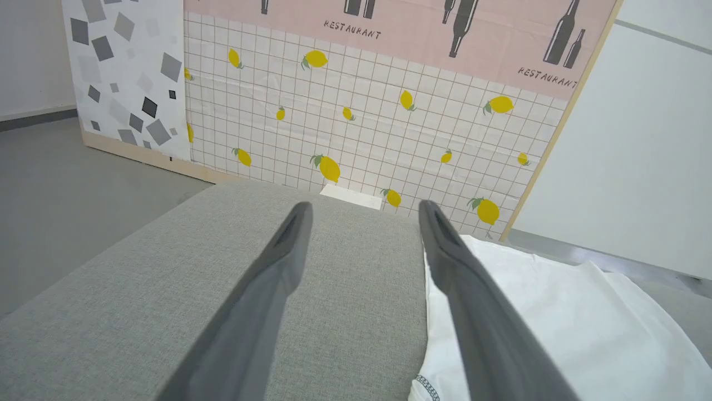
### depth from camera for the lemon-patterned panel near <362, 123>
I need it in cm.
93.5

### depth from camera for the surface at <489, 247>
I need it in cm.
45.8

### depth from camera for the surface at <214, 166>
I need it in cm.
111.9

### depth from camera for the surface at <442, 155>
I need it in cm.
93.1

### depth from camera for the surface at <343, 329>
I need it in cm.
27.0

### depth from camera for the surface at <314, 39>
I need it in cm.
84.9

